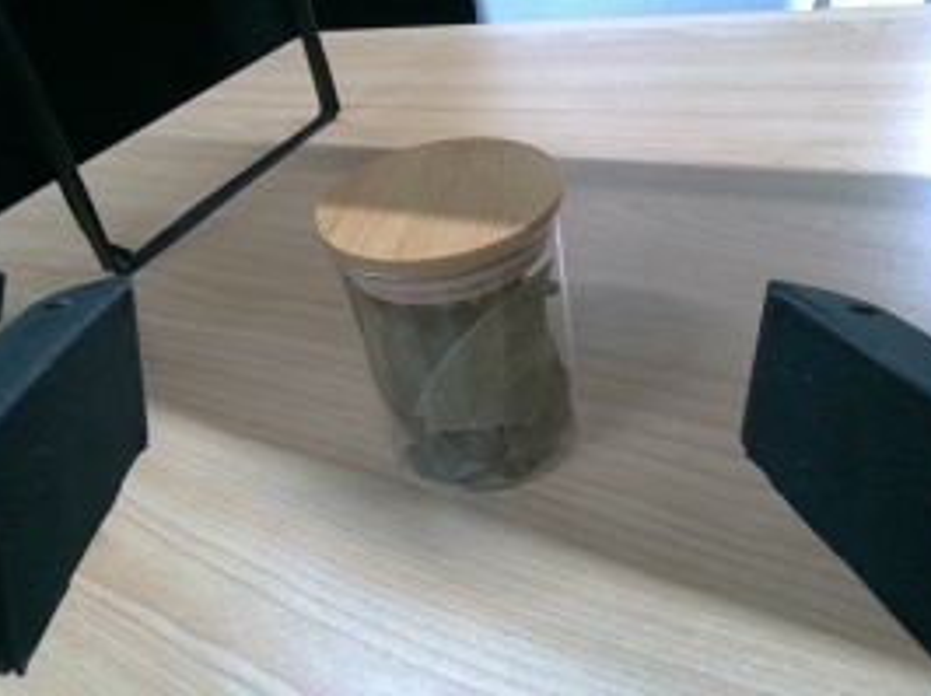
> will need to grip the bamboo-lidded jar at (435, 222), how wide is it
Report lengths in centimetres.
5.7 centimetres.
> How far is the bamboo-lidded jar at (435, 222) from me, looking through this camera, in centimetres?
19.3 centimetres.
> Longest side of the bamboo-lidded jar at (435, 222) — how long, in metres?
0.101 metres.
